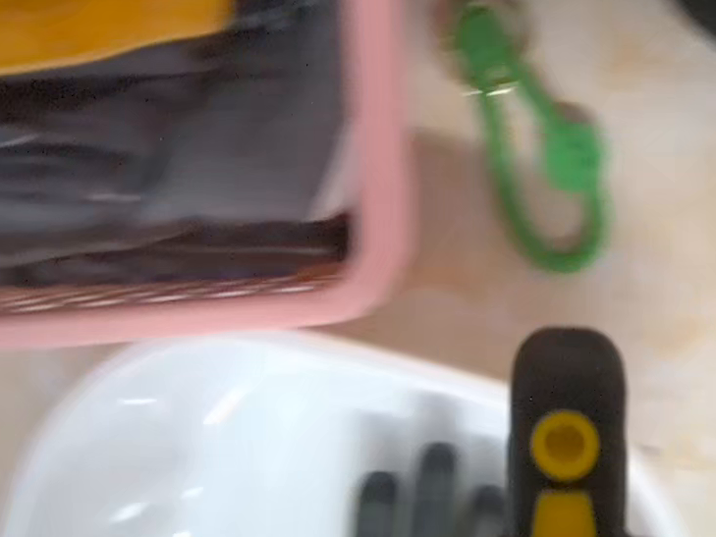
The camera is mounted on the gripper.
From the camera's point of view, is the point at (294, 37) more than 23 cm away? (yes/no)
no
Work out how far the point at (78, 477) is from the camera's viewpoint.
25.5 cm from the camera.
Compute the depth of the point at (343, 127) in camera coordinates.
The point at (343, 127) sits about 16.2 cm away.
